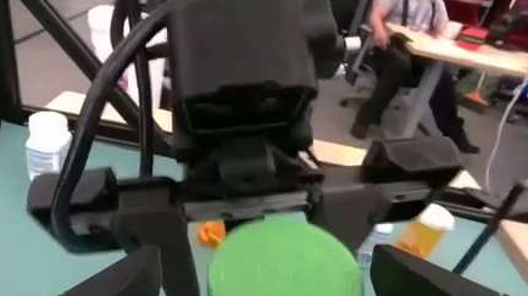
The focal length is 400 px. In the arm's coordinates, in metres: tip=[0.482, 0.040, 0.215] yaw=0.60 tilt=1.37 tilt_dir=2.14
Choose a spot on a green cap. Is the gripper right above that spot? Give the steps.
Green cap: pixel (287, 288)
Going straight down, the gripper lands at: (265, 258)
Offset right in the picture ~ 0.003 m
Offset up in the picture ~ -0.015 m
Picture right, in the arm's axes = (cos(yaw), sin(yaw)) = (cos(0.60), sin(0.60)) = (0.825, 0.565)
Picture up, in the arm's axes = (-sin(yaw), cos(yaw)) = (-0.565, 0.825)
Move = offset right * picture right + offset up * picture up = 0.003 * (0.825, 0.565) + (-0.015) * (-0.565, 0.825) = (0.011, -0.011) m
Target = tip + move = (0.482, 0.040) + (0.011, -0.011) = (0.493, 0.029) m
Distance to move = sqrt(0.011**2 + (-0.011)**2) = 0.016 m
Lined up (within 0.02 m)? 0.016 < 0.02, so yes
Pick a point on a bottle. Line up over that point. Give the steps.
Bottle: pixel (48, 141)
Going straight down, the gripper lands at: (265, 258)
Offset right in the picture ~ -0.190 m
Offset up in the picture ~ 0.309 m
Picture right, in the arm's axes = (cos(yaw), sin(yaw)) = (cos(0.60), sin(0.60)) = (0.825, 0.565)
Picture up, in the arm's axes = (-sin(yaw), cos(yaw)) = (-0.565, 0.825)
Move = offset right * picture right + offset up * picture up = -0.190 * (0.825, 0.565) + 0.309 * (-0.565, 0.825) = (-0.331, 0.148) m
Target = tip + move = (0.482, 0.040) + (-0.331, 0.148) = (0.151, 0.188) m
Distance to move = sqrt((-0.331)**2 + 0.148**2) = 0.363 m
Lined up to begin with (within 0.02 m)? 0.363 >= 0.02, so no
